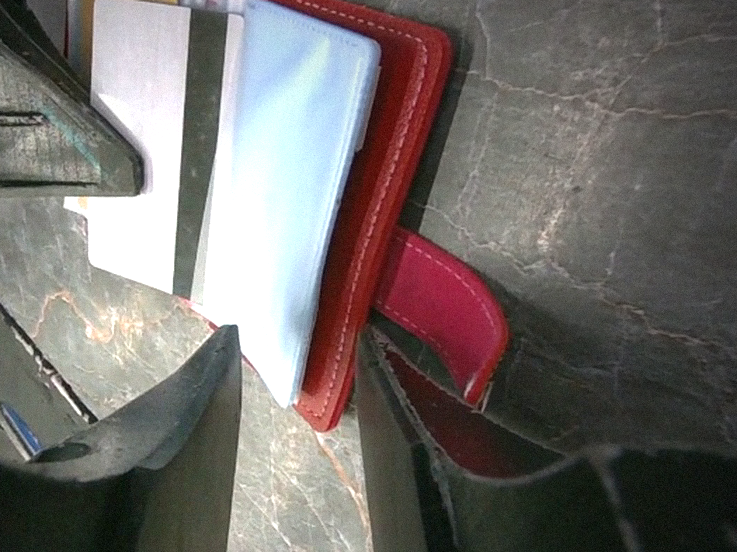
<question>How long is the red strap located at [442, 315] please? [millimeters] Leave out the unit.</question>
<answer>34</answer>
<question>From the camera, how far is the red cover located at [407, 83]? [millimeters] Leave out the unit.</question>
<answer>123</answer>
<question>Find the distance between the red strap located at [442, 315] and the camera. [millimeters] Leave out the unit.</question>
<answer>131</answer>
